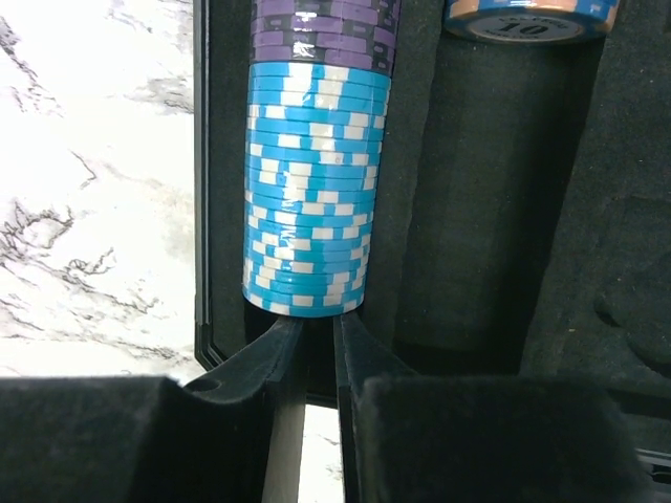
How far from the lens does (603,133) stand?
0.341 feet

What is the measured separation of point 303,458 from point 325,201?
0.170 metres

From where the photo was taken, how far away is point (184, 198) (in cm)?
18.7

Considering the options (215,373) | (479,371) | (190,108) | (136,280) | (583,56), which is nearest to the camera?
(215,373)

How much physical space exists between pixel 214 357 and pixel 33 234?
132mm

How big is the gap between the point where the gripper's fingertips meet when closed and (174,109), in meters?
0.107

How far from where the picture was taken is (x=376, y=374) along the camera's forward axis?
0.079 m

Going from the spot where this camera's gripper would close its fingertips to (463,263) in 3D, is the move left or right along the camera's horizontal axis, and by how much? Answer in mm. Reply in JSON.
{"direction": "right", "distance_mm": 47}

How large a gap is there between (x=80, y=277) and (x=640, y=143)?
0.777 ft

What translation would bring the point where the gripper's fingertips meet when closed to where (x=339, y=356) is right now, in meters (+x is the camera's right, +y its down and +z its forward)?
(0.006, 0.004, -0.057)

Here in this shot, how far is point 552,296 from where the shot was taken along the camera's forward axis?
116 millimetres

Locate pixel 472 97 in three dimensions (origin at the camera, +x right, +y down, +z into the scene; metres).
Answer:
(0.041, -0.048, 0.125)

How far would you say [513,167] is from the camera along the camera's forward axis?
12.7 centimetres

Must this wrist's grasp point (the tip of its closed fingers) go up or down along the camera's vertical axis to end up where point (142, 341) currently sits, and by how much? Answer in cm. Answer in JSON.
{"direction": "down", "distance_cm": 2.6}

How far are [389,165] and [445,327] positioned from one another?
6.2 cm

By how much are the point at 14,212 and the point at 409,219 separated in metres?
0.200

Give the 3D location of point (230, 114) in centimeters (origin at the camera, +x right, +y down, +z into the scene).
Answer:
(-3.1, -4.0, 11.8)

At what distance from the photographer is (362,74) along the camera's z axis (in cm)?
10.1

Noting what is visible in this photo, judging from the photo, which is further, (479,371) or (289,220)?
(479,371)

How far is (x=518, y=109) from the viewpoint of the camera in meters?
0.123

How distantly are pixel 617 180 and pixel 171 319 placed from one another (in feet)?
0.638

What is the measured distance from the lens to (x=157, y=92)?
17.4 cm

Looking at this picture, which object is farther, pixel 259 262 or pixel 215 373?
pixel 259 262

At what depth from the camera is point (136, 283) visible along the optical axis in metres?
0.204

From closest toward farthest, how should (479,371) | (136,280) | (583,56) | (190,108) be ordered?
(583,56) < (479,371) < (190,108) < (136,280)

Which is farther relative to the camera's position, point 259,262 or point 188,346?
point 188,346

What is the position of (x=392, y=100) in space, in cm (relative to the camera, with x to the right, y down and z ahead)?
(1.4, -4.1, 10.9)
